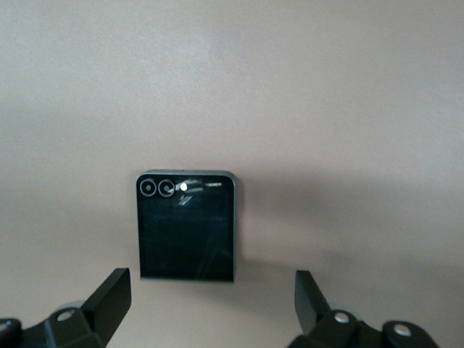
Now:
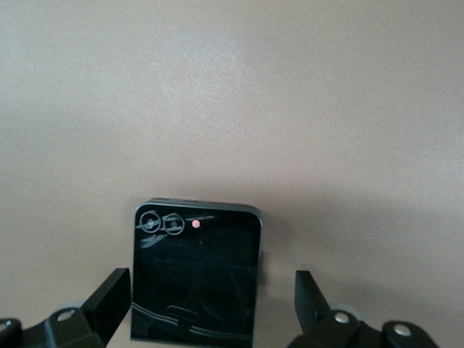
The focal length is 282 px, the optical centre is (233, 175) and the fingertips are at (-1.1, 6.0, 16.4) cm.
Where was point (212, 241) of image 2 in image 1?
[196, 200]
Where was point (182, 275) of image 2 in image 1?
[176, 227]
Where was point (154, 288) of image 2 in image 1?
[155, 239]
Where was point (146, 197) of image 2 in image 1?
[144, 169]
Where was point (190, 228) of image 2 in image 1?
[179, 190]
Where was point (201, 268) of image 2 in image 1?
[190, 221]
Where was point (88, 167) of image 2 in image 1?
[95, 148]
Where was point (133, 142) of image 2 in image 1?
[130, 126]
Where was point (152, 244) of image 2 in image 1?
[151, 205]
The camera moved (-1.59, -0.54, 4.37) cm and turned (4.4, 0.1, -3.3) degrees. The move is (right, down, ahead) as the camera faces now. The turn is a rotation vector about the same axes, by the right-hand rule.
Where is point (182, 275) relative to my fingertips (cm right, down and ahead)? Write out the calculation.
Match in image 1: (176, 227)
Lens distortion: small
With the camera's turn undone = (176, 227) rotated by (-4.4, -0.1, 3.3) degrees = (171, 246)
Parallax in y = 246 − 275 = -29 px
Pixels from centre = 246 − 175 = 71 px
Depth = (focal length × move down − pixels from centre × move ahead) / parallax = (282 × (-0.54) − 71 × 4.37) / (-29) = (-152.28 − 310.27) / (-29) = -462.55 / (-29) = 16.0 cm
Right of the camera = (x − centre x) × depth / focal length = (182 − 233) × 16.0 / 282 = -2.9 cm
Down from the camera = (y − centre y) × depth / focal length = (275 − 175) × 16.0 / 282 = 5.7 cm
Offset = (right, down, depth) − fingertips = (-2.9, 5.7, 16.0) − (-1.1, 6.0, 16.4) = (-1.8, -0.3, -0.4) cm
Would closing now pinch that exact spot? yes
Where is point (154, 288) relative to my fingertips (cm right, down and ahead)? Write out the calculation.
Match in image 1: (155, 239)
Lens distortion: small
With the camera's turn undone = (155, 239) rotated by (-4.4, -0.1, 3.3) degrees = (149, 257)
Parallax in y = 257 − 288 = -31 px
Pixels from centre = 257 − 175 = 82 px
Depth = (focal length × move down − pixels from centre × move ahead) / parallax = (282 × (-0.54) − 82 × 4.37) / (-31) = (-152.28 − 358.34) / (-31) = -510.62 / (-31) = 16.5 cm
Right of the camera = (x − centre x) × depth / focal length = (154 − 233) × 16.5 / 282 = -4.6 cm
Down from the camera = (y − centre y) × depth / focal length = (288 − 175) × 16.5 / 282 = 6.6 cm
Offset = (right, down, depth) − fingertips = (-4.6, 6.6, 16.5) − (-1.1, 6.0, 16.4) = (-3.5, 0.6, 0.1) cm
Would closing now pinch that exact spot? maybe
